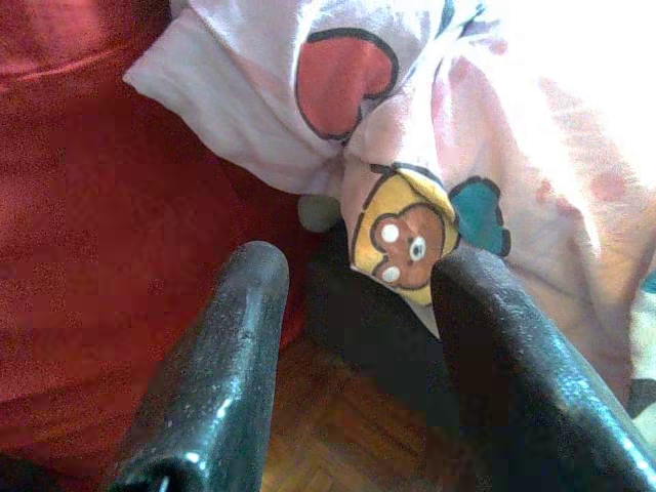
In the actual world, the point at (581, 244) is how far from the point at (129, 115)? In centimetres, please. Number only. 25
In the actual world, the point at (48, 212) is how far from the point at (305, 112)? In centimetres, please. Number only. 16
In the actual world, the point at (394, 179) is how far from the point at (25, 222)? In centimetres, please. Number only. 21
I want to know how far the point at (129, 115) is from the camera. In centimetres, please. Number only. 24
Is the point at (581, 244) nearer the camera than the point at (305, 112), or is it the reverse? point at (581, 244)
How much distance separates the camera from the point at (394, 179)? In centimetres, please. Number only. 22
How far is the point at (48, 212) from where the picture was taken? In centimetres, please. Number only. 23
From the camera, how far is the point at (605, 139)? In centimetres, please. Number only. 20
